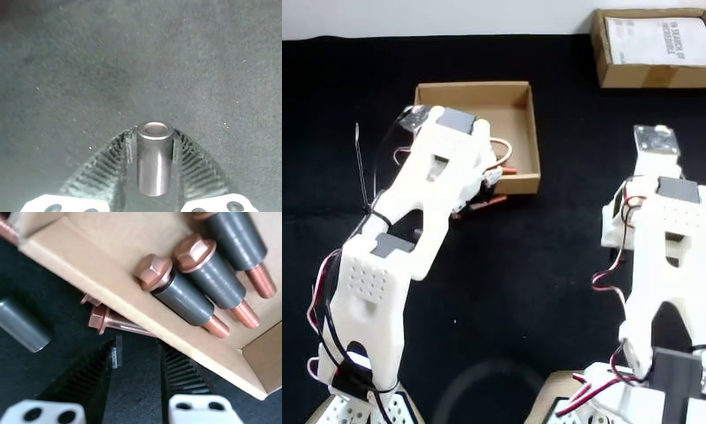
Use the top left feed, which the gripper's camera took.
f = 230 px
A grasp on the dark grey metal sleeve at column 154, row 168 requires a jaw opening of about 19 millimeters.
The overall length of the dark grey metal sleeve at column 154, row 168 works out to 41 millimeters.
The depth of the dark grey metal sleeve at column 154, row 168 is 121 millimeters.
